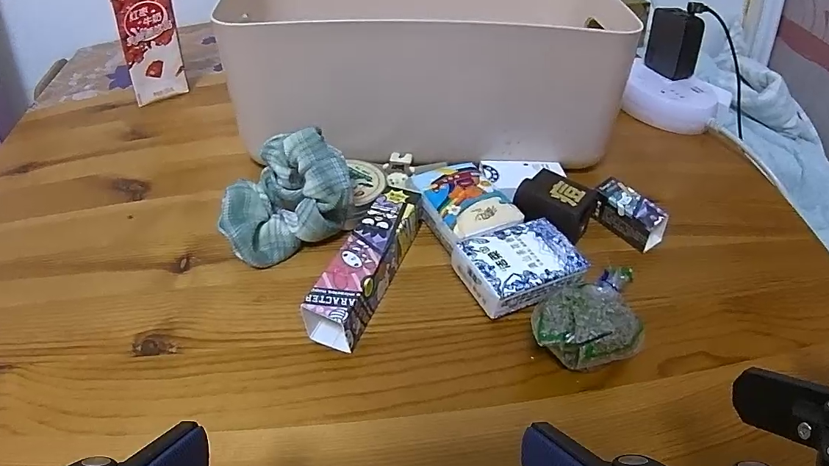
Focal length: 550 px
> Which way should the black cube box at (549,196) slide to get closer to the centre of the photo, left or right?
left
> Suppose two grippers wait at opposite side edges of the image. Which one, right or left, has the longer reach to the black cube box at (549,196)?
left
